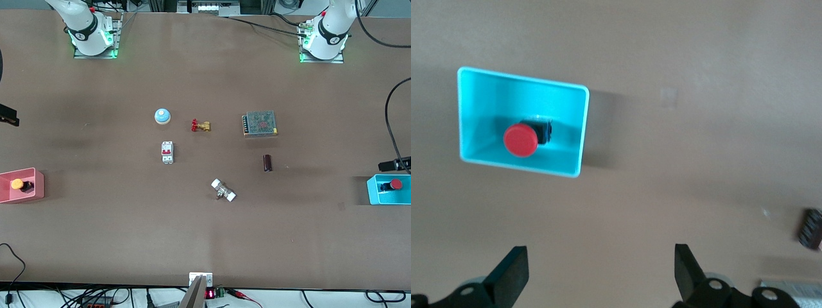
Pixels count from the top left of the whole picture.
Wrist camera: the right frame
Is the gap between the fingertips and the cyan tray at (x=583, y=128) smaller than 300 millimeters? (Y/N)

Y

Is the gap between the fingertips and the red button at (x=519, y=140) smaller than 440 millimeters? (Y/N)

Y

